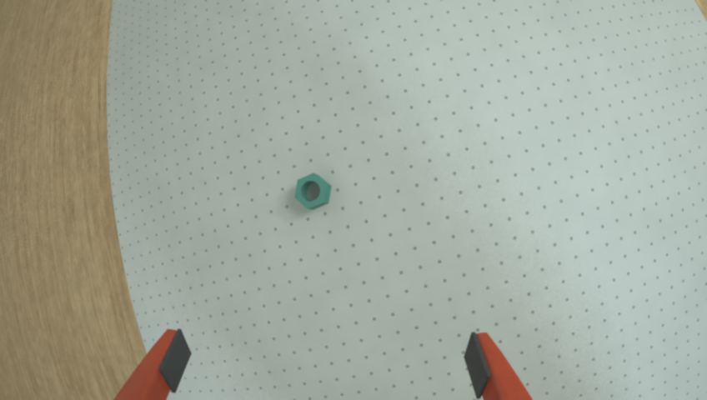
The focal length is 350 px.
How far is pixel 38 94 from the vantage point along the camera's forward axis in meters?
1.484

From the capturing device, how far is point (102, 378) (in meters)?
1.194

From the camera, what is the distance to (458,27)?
0.343 m

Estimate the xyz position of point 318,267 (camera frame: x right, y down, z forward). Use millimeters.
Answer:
(-37, 70, 359)

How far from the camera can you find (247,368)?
0.370 metres

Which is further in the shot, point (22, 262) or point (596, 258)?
point (22, 262)

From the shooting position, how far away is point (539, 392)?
29.5cm

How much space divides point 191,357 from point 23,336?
2.280 metres

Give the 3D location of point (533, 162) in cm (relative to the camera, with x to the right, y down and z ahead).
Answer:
(18.0, -3.8, 31.7)

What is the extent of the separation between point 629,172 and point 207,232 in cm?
48.6

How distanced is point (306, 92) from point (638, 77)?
0.391m

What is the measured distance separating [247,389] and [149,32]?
0.546m

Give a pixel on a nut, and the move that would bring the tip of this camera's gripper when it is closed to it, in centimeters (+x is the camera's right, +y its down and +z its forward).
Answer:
(304, 187), offset (-4.0, -6.7, 24.3)

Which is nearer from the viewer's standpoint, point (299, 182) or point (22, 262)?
point (299, 182)

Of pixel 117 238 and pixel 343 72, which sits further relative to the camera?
pixel 117 238

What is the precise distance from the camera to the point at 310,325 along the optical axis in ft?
1.169

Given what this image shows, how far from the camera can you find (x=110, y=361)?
1.182m

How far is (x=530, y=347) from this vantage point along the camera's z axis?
0.303 meters
